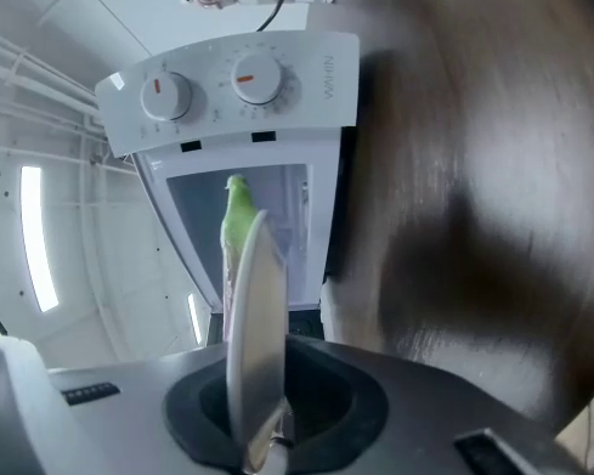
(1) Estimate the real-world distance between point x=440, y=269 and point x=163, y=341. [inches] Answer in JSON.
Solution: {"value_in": 176.2}
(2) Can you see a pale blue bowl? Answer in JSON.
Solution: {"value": false}
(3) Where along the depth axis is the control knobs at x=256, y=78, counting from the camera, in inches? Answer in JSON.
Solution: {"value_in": 4.3}
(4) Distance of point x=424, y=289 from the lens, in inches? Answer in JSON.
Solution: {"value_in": 4.1}
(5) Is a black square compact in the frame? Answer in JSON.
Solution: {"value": false}
